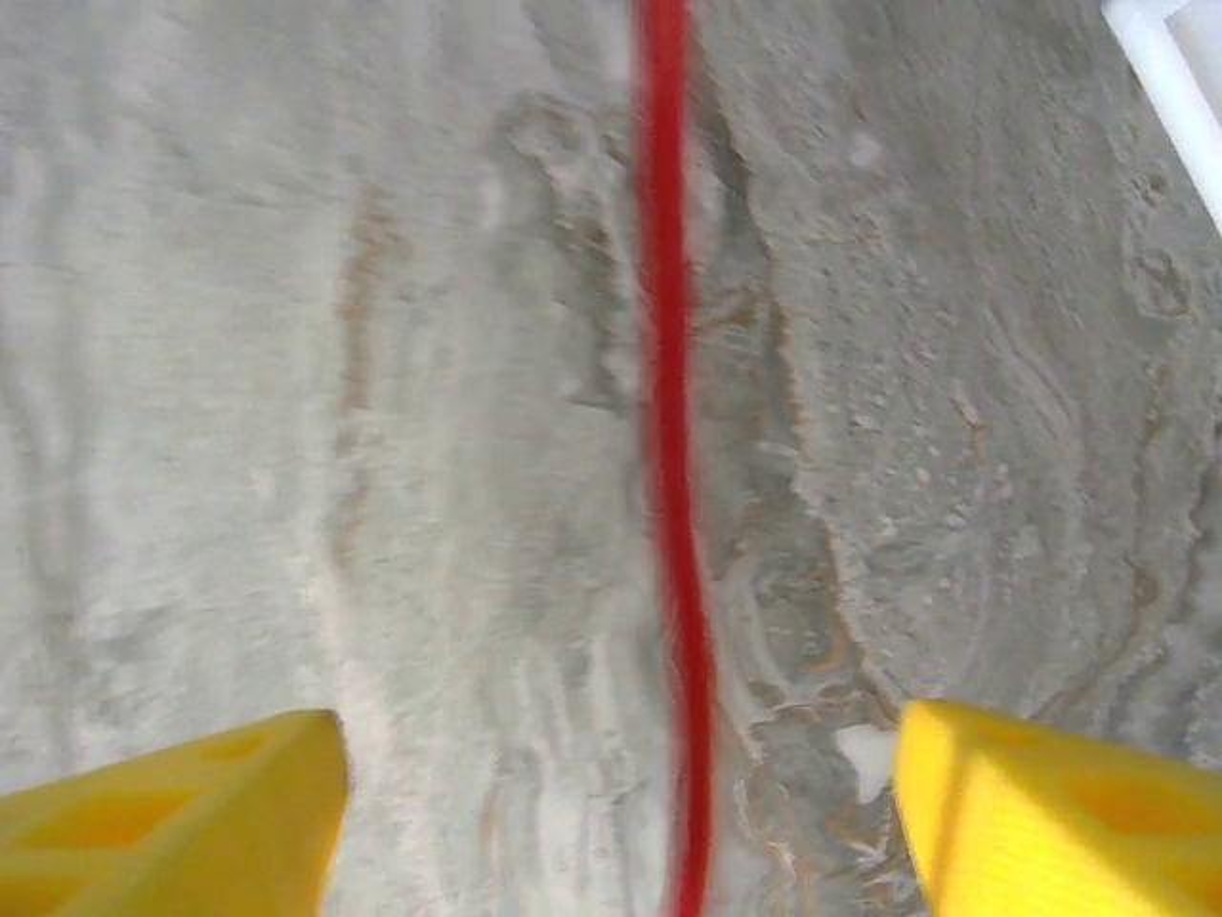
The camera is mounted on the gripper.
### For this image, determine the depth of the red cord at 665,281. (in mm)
Around 228 millimetres.

